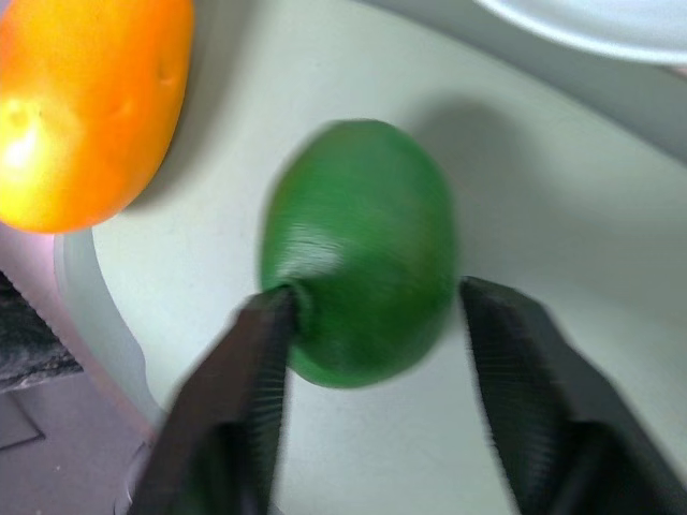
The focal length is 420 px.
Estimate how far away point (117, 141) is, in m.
0.145
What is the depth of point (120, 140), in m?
0.145
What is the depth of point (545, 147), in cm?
12.3
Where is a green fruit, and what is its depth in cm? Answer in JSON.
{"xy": [361, 240], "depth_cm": 8.7}
